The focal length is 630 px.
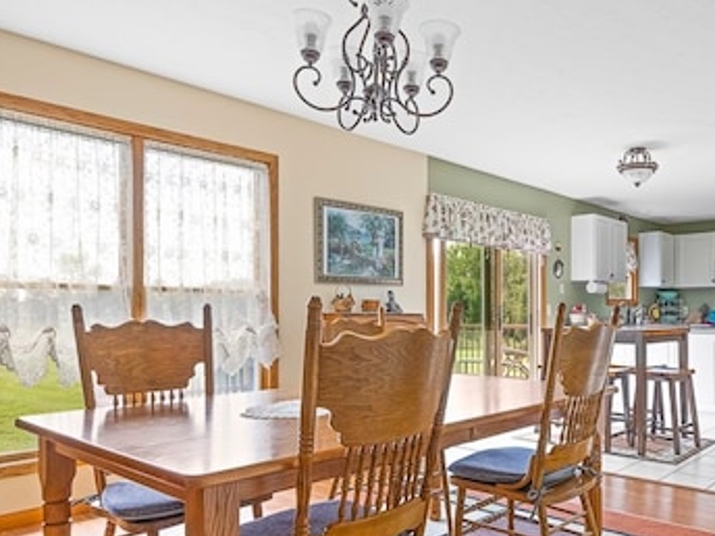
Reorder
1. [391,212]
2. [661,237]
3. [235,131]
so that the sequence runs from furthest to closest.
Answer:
1. [661,237]
2. [391,212]
3. [235,131]

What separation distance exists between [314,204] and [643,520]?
288 cm

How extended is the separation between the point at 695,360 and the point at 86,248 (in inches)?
196

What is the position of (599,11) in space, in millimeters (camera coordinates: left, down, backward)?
(-1056, -1112, -2682)

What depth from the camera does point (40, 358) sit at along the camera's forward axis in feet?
11.0

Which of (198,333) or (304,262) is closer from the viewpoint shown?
(198,333)

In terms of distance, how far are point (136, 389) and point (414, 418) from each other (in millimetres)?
1310

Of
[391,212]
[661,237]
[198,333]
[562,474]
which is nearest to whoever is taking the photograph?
[562,474]

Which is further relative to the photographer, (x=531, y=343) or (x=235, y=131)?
(x=531, y=343)

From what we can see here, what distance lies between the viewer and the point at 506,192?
19.7 ft

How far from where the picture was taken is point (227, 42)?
10.8 ft

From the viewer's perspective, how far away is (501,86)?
365 centimetres

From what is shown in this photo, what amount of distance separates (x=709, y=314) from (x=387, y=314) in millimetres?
5499

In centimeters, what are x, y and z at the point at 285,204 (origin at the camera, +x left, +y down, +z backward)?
(44, -40, -433)

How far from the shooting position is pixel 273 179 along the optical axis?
429 centimetres

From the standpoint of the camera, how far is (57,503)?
1.92 metres

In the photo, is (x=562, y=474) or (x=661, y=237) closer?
(x=562, y=474)

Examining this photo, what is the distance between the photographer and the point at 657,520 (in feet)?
9.21

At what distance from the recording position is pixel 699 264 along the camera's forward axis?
7874mm

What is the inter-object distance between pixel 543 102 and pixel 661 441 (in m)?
2.71

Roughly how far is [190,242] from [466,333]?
268 cm

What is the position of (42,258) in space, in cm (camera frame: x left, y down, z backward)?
(151, -3, -345)

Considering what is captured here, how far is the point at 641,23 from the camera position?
109 inches
